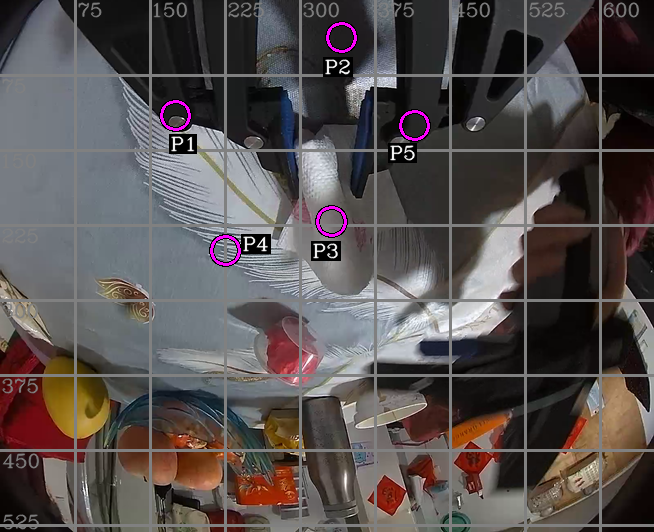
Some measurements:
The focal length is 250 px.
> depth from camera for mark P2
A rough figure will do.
Around 0.08 m.
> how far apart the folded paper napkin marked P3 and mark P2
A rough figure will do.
That's roughly 0.09 m.
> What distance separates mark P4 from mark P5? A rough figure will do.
Around 0.12 m.
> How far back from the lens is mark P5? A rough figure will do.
Somewhere near 0.07 m.
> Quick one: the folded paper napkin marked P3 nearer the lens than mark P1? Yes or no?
no
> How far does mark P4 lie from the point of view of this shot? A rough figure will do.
It's roughly 0.14 m from the lens.
